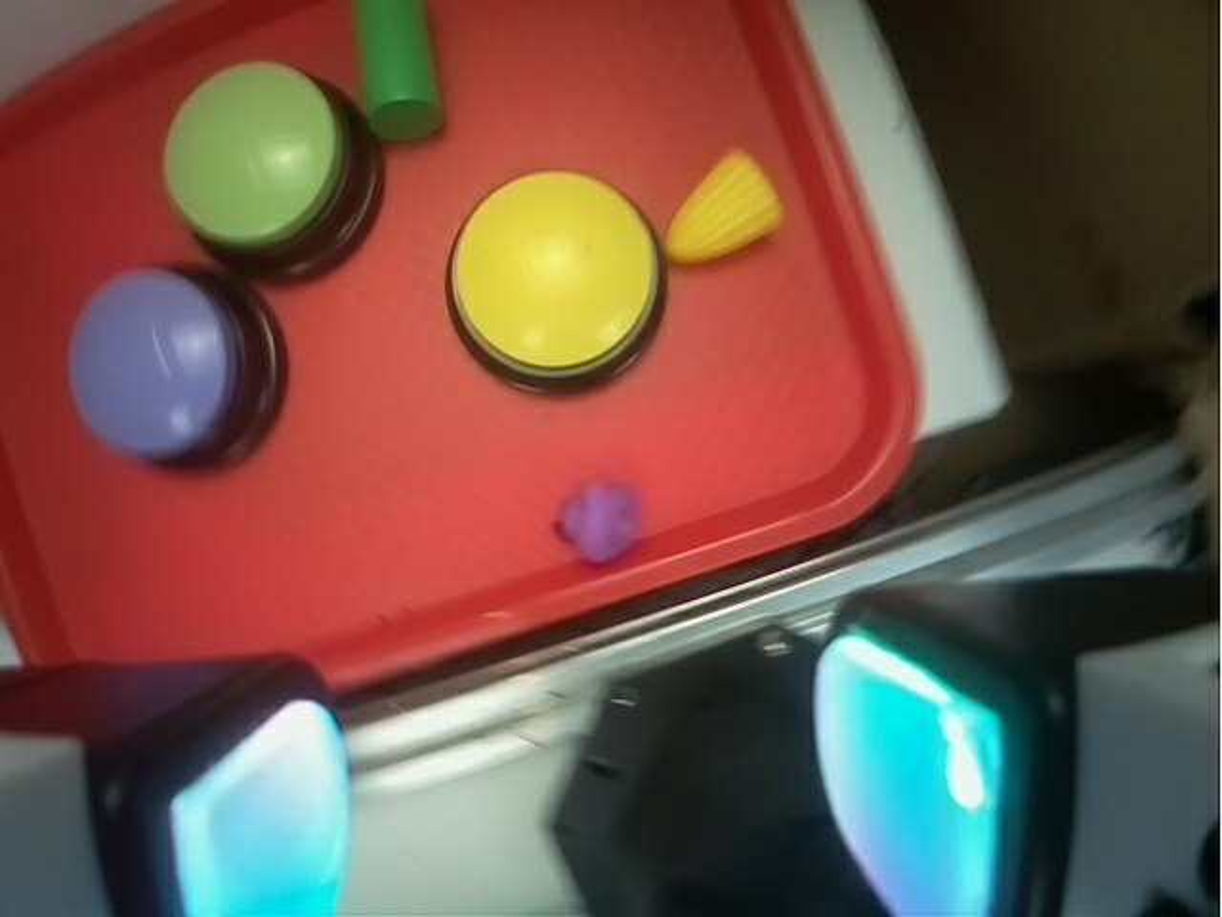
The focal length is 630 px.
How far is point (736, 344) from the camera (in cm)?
26.0
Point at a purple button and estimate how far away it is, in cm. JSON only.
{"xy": [155, 363], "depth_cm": 23.6}
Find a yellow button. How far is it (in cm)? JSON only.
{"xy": [554, 268], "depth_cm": 23.2}
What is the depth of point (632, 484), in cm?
26.3
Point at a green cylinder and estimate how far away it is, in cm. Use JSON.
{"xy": [379, 33], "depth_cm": 24.6}
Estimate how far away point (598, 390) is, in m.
0.264
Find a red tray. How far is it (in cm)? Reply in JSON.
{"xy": [384, 543], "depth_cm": 26.9}
